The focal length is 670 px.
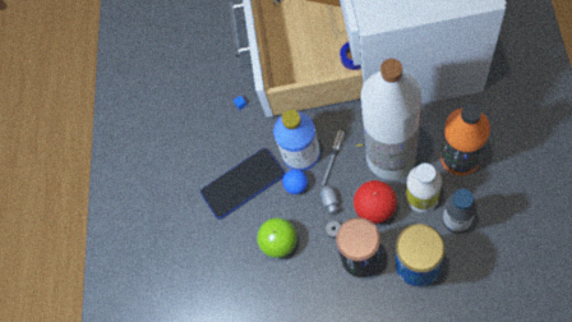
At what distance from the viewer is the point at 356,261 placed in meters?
0.996

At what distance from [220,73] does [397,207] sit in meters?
0.431

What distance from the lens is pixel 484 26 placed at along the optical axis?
995mm

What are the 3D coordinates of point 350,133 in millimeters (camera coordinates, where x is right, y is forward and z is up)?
(117, 1202, 49)

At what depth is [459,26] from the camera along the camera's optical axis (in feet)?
3.231

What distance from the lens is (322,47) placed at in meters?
1.256

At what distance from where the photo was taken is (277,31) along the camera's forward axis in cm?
128.5

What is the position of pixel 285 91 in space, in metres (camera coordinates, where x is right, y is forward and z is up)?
(-0.001, 1.145, 0.120)

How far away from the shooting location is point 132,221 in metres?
1.197

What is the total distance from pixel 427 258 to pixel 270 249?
256 mm

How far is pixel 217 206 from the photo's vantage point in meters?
1.176

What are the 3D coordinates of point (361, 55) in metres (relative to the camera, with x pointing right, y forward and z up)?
(0.120, 1.038, 0.166)

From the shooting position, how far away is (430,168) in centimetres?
103.2

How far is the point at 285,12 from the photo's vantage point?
1.300m

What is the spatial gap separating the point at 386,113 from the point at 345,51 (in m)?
0.320
